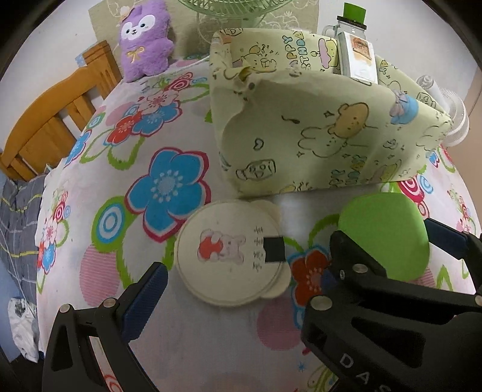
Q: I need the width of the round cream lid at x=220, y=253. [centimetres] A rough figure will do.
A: 6 cm.
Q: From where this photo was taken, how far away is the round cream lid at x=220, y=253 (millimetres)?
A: 117 mm.
